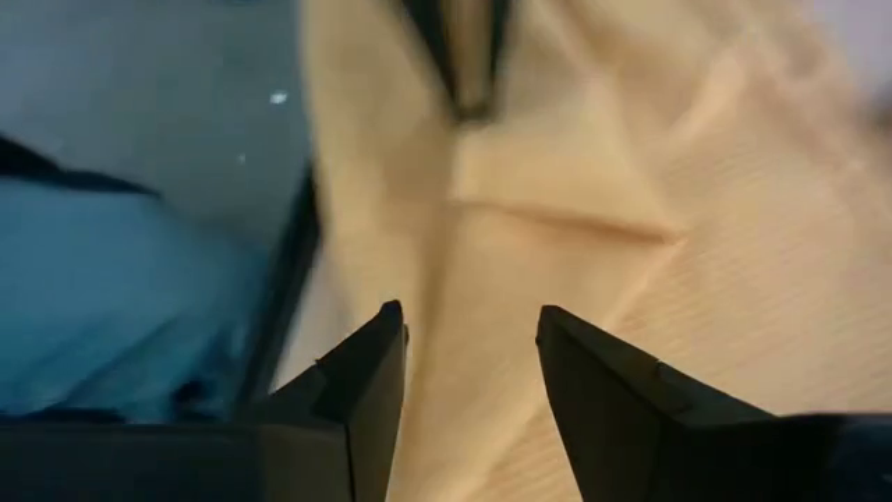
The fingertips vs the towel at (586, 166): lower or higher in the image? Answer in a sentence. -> In the image, the fingertips appear lower than the towel at (586, 166).
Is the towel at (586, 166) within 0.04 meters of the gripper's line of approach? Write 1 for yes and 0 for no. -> 0
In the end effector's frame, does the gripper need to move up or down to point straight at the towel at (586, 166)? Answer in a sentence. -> In gripper coordinates, pointing straight at the towel at (586, 166) requires the gripper to move up.
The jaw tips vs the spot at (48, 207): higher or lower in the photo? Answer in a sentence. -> In the photo, the jaw tips appear lower than the spot at (48, 207).
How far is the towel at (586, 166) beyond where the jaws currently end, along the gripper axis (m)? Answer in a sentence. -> Moving straight along its axis, the tool tip reaches the level of the towel at (586, 166) after 0.107 meters.
